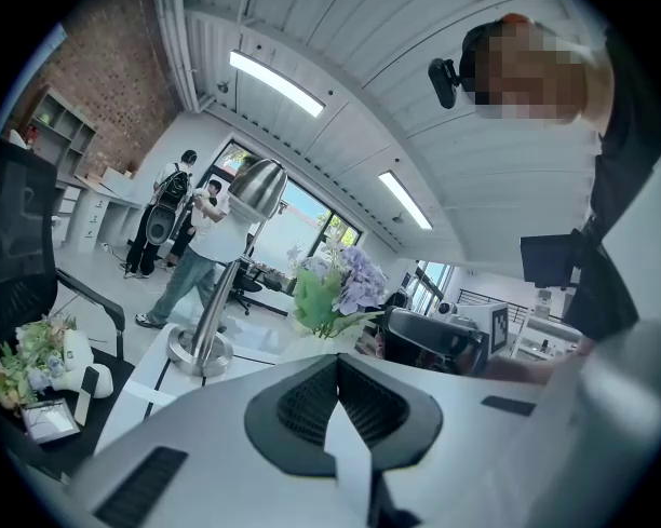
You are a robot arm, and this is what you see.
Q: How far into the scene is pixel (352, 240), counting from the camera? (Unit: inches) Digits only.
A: 155.1
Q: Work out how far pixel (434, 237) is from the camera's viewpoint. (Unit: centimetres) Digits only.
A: 306.2
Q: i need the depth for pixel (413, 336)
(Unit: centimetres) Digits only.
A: 14.3
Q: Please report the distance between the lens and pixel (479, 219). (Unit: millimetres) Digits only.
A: 1895
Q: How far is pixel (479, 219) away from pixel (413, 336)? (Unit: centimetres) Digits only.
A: 285.5
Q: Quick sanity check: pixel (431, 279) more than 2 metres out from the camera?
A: Yes
